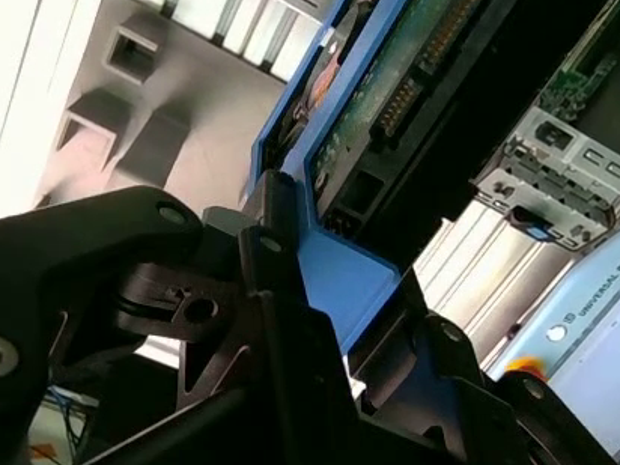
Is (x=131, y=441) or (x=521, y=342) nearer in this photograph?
(x=131, y=441)

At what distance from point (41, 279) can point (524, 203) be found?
33.0cm

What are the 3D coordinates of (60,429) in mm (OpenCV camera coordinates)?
(-637, 503, 1460)

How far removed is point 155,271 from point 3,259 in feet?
0.09

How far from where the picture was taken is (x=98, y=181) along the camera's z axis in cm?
47.3

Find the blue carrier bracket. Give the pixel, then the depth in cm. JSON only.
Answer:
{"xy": [337, 264], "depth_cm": 13.5}

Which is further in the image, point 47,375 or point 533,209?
point 533,209

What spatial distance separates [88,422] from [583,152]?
133.2 centimetres

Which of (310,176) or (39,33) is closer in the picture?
(310,176)

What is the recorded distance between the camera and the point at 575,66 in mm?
441

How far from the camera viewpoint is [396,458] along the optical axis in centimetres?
8.5

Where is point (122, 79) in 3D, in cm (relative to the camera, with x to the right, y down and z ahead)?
(-13.7, -11.2, 43.9)

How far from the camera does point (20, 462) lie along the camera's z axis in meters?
0.07

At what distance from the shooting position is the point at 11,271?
0.08 meters

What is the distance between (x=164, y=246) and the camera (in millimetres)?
104

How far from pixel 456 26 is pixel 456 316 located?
461mm

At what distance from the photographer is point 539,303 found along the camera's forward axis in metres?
0.54

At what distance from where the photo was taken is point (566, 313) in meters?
0.51
